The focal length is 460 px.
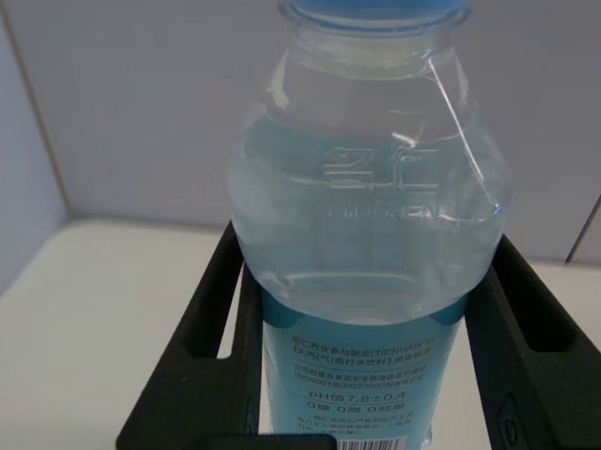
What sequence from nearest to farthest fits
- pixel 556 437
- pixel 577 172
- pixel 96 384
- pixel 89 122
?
pixel 556 437 < pixel 96 384 < pixel 577 172 < pixel 89 122

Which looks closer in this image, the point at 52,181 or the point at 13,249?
the point at 13,249

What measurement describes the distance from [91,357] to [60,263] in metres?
0.100

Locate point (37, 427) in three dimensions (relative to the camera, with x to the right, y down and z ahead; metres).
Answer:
(-0.139, 0.107, 0.246)

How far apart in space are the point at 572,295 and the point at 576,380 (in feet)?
1.021

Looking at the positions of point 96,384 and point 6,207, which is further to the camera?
point 6,207

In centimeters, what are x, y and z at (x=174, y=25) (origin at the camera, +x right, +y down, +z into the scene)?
(-7.7, -12.3, 28.8)

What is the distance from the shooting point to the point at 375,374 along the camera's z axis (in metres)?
0.104

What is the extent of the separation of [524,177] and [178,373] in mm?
299

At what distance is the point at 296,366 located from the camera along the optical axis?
110 mm

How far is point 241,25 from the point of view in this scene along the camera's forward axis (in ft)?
0.926

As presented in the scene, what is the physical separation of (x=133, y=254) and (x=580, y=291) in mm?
349

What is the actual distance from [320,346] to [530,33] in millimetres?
239

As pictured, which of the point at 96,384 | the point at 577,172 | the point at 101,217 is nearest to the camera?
the point at 96,384

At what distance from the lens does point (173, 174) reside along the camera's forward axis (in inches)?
14.04

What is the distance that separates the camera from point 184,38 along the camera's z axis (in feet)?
0.959

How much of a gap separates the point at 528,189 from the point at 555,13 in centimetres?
12.1

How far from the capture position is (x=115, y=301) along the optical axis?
1.053 feet

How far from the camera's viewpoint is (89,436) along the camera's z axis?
0.243 meters

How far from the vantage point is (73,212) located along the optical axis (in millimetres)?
392

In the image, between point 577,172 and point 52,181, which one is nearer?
point 577,172

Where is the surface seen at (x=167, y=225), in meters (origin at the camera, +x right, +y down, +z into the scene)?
(-0.110, 0.001, 0.388)

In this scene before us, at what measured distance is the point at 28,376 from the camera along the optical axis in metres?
0.271
